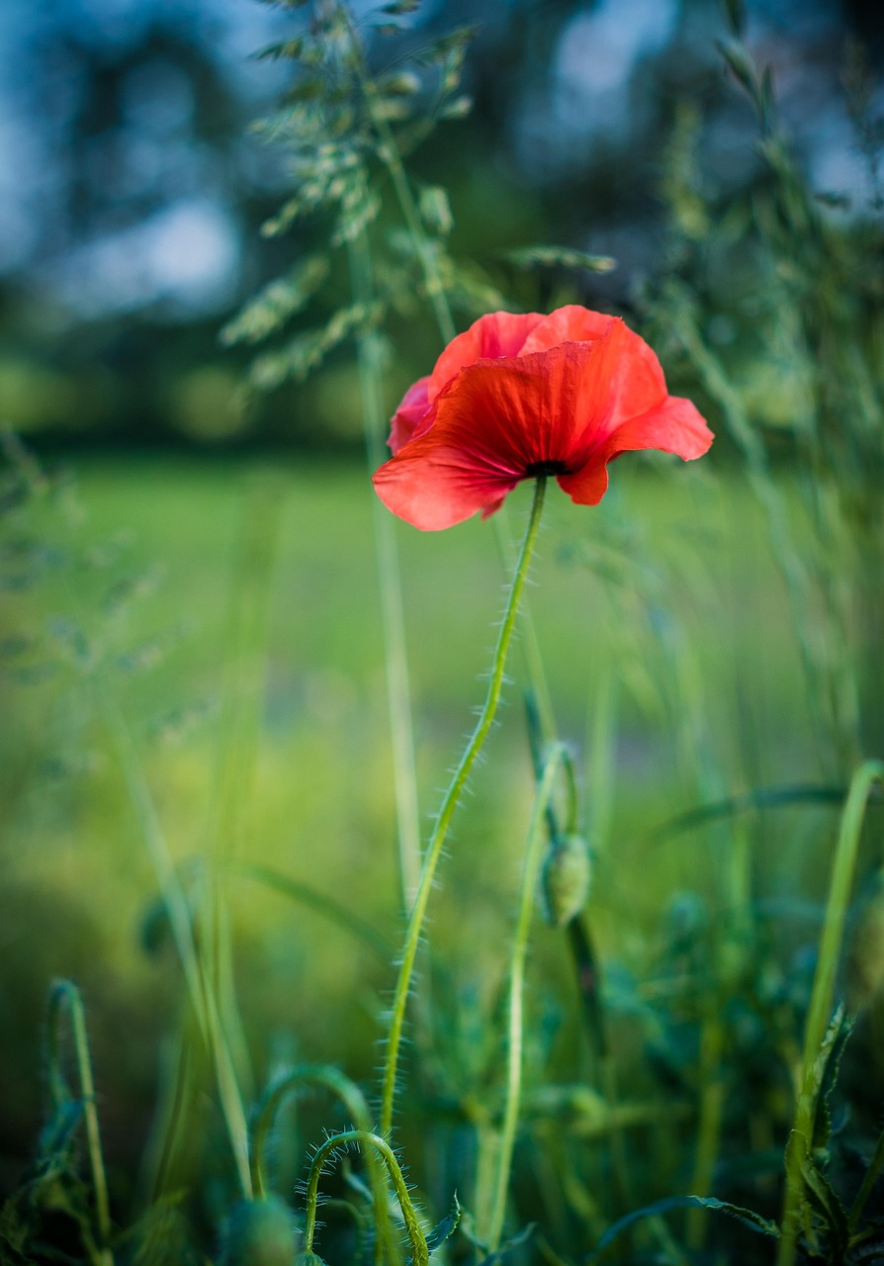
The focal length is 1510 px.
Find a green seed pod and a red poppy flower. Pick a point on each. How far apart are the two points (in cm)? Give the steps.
Green seed pod: pixel (565, 878), depth ≈ 35.1 cm
Red poppy flower: pixel (531, 415), depth ≈ 30.7 cm
Offset in the image plane ≈ 10.2 cm
Depth offset = 35.1 - 30.7 = 4.4 cm
Straight-line distance = sqrt(offset in the image plane^2 + depth offset^2) = sqrt(10.2^2 + 4.4^2) = 11.1 cm
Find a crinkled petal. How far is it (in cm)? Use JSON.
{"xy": [496, 432], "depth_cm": 31.0}
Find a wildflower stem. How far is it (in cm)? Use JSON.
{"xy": [451, 805], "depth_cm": 30.2}
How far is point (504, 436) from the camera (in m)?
0.31
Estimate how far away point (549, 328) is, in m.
0.32
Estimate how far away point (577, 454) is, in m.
0.32
